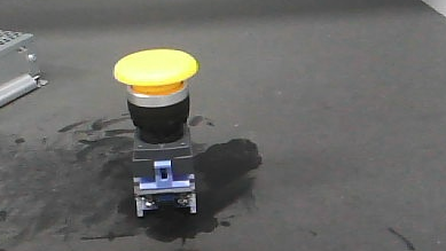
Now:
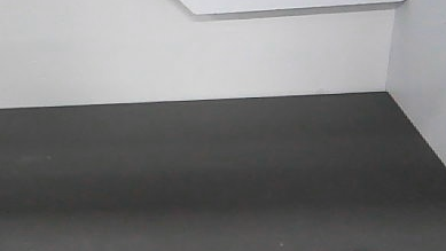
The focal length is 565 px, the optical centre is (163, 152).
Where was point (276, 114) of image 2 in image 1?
out of view
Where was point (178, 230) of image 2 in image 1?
[151, 32]
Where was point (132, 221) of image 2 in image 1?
[108, 30]
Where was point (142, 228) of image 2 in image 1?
[117, 33]
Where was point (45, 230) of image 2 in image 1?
hidden
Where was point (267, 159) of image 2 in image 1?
out of view
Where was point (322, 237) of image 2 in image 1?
[285, 29]
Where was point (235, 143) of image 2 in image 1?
out of view
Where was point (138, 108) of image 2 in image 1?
out of view
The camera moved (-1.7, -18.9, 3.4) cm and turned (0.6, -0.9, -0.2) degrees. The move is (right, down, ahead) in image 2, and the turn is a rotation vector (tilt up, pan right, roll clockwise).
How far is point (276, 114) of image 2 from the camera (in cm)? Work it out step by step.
In image 1: out of view, so can't triangulate
Estimated depth ≈ 74.9 cm
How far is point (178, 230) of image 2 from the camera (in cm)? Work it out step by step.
In image 1: (151, 32)
Lens distortion: small
Corrected for the turn = (151, 32) rotated by (-0.6, 0.9, 0.2) degrees = (160, 38)
Shift in y = 38 - 230 = -192 px
Pixels from centre = 38 - 152 = -114 px
Depth = (focal length * move down - pixels from centre * move ahead) / shift = (565 * (-18.9) - (-114) * 3.4) / (-192) = (-10678.5 - (-387.6)) / (-192) = -10290.9 / (-192) = 53.6 cm
